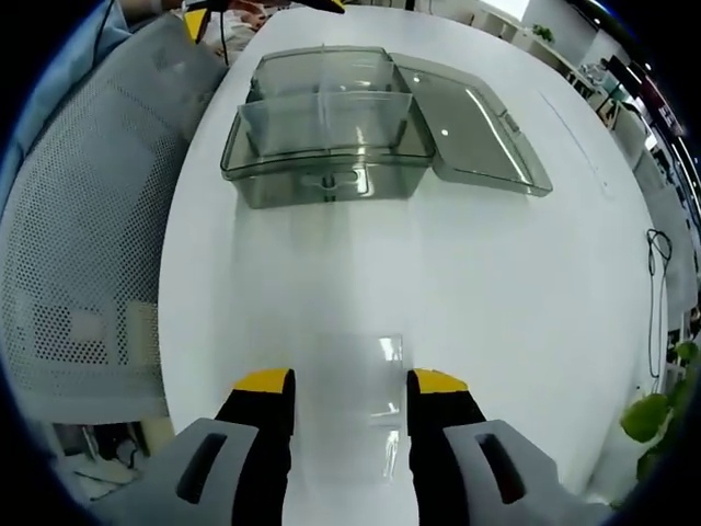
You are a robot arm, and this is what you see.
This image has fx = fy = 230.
distance camera to pixel column 342, row 157: 101 millimeters
range to pixel column 245, row 175: 101 millimeters
which farther pixel column 313, row 121 or pixel column 305, row 167: Pixel column 313, row 121
